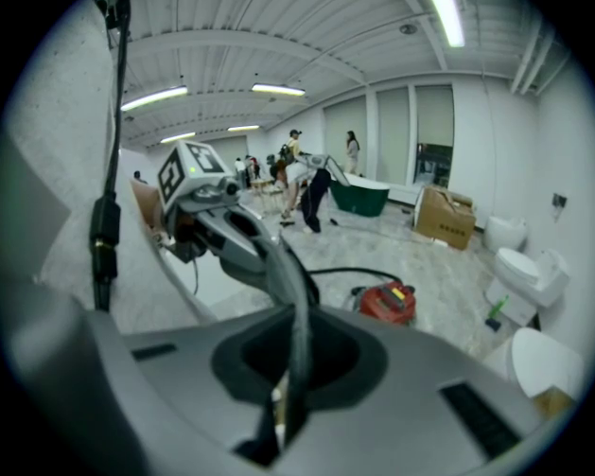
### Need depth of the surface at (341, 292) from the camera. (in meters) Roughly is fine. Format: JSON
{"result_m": 1.1}

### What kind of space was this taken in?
A large indoor room with bathroom fixtures

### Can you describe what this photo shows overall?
A fisheye view looks over grey robot parts into a large, bright room with white walls and long ceiling lights. Several people stand toward the back, near a dark green bathtub and a cardboard box. White toilets are along the right side, and a rounded red machine sits on the floor.

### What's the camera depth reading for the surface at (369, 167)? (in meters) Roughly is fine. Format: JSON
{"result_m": 3.1}

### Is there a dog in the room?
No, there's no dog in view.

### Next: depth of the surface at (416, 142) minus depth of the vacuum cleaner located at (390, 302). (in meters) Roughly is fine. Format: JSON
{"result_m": 1.5}

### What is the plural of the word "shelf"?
The plural of "shelf" is "shelves".

